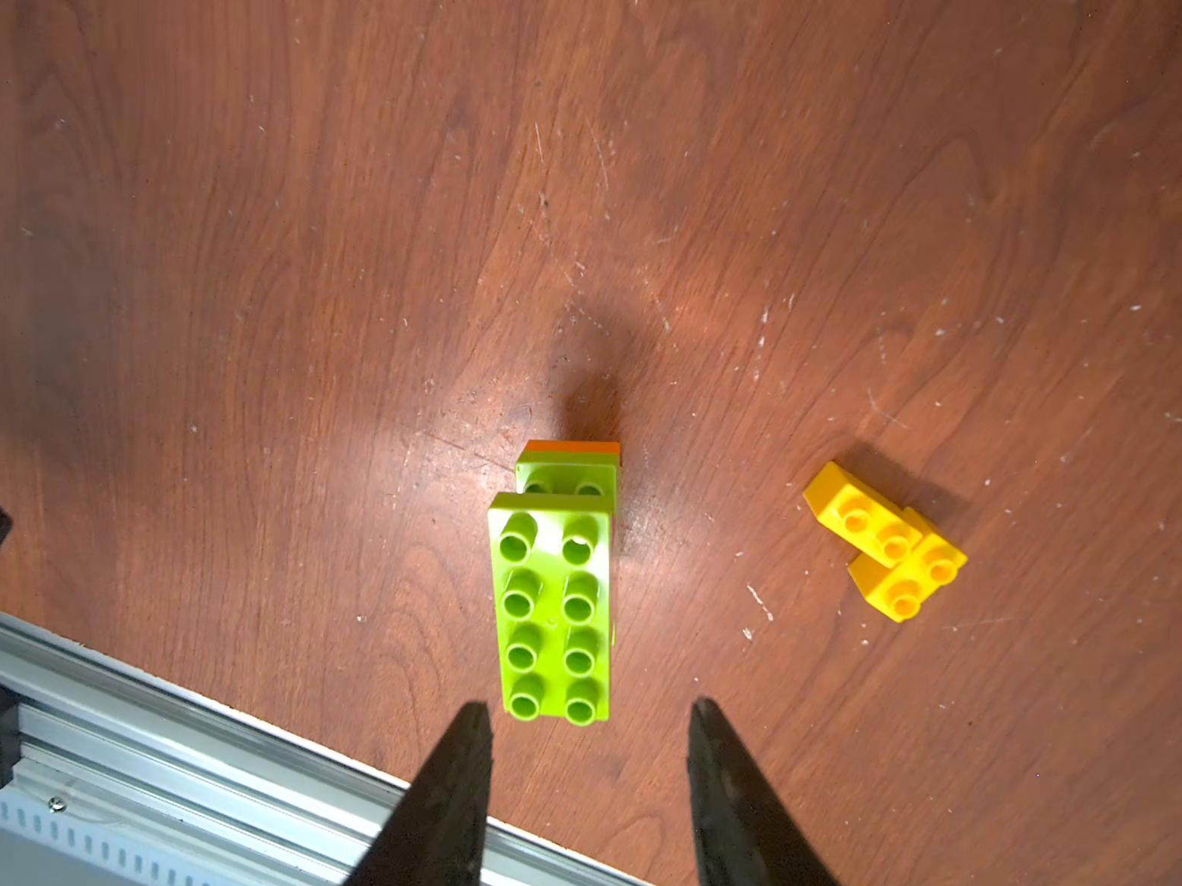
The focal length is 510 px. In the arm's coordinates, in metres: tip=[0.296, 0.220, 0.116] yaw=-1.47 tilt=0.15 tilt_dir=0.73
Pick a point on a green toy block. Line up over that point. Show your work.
Green toy block: at (555, 610)
Spot straight below the gripper: (611, 587)
Offset right in the picture ≈ -0.015 m
Offset up in the picture ≈ -0.008 m
Picture right, in the arm's axes = (cos(yaw), sin(yaw)) = (cos(-1.47), sin(-1.47)) = (0.101, -0.995)
Picture up, in the arm's axes = (-sin(yaw), cos(yaw)) = (0.995, 0.101)
Move = offset right × picture right + offset up × picture up = -0.015 × (0.101, -0.995) + (-0.008) × (0.995, 0.101) = (-0.009, 0.014) m
Goal = tip + move = (0.296, 0.220) + (-0.009, 0.014) = (0.287, 0.234) m
Length of the move = √((-0.009)² + 0.014²) = 0.017 m
Lined up already (within 0.02 m)? 0.017 < 0.02, so yes
